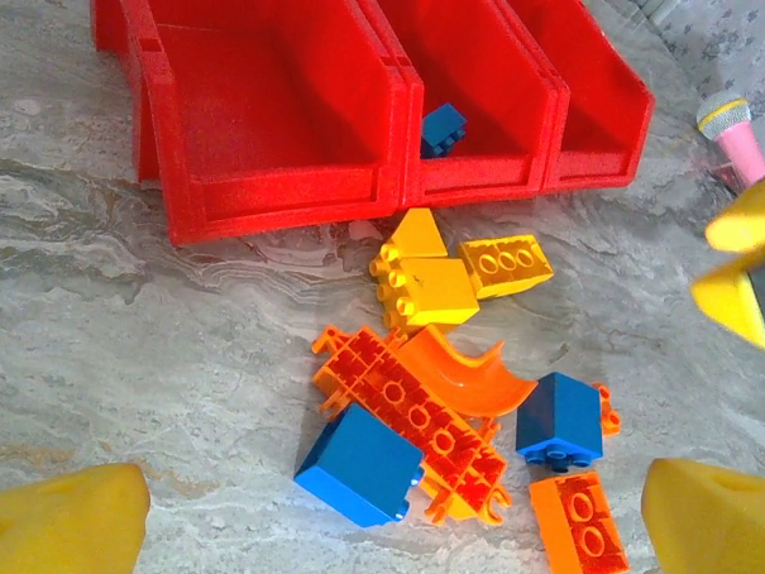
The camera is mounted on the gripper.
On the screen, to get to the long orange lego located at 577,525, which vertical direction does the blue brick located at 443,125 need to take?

down

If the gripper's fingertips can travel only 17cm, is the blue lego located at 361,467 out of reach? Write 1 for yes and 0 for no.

0

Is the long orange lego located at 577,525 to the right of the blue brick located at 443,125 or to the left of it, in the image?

right

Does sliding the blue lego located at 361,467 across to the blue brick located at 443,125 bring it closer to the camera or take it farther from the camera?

farther

